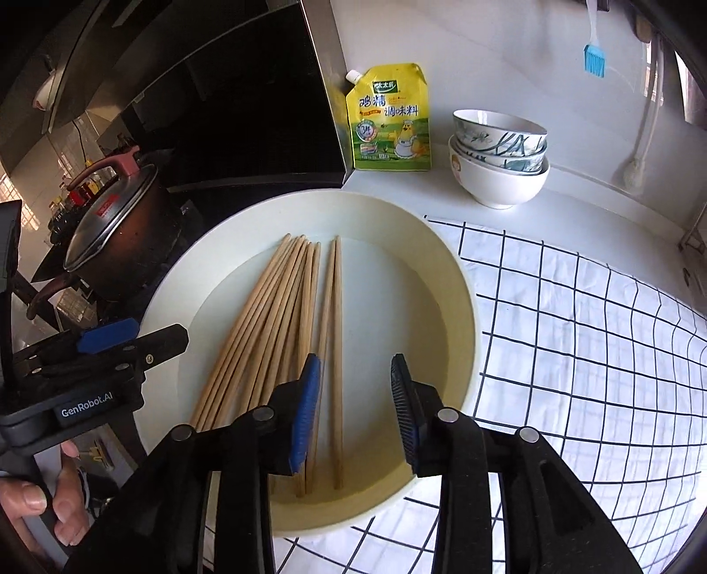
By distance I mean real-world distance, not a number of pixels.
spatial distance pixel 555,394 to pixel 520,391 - 37 mm
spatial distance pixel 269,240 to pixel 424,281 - 177 mm
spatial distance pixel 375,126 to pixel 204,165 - 372 mm
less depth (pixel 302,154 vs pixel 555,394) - pixel 555,394
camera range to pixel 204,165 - 463 mm
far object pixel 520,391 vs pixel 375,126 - pixel 375,126
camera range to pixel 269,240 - 293 mm
